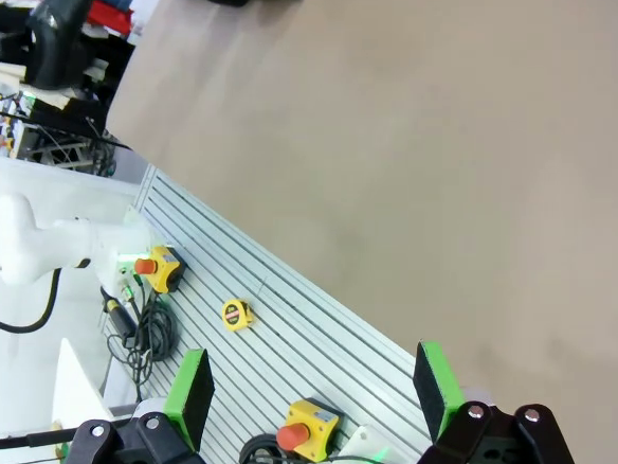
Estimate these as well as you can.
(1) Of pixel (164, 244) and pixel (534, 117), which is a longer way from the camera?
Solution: Pixel (164, 244) lies farther out.
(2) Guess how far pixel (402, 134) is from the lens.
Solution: Depth: 42.2 cm.
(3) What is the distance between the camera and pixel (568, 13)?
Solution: Roughly 31.0 cm from the viewpoint.
